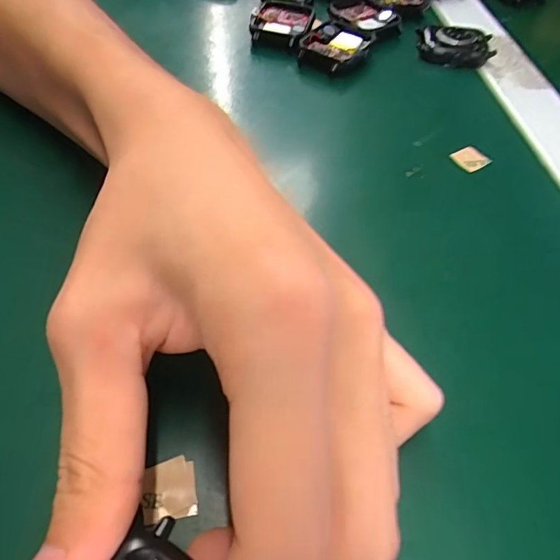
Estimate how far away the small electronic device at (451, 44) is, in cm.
30.0
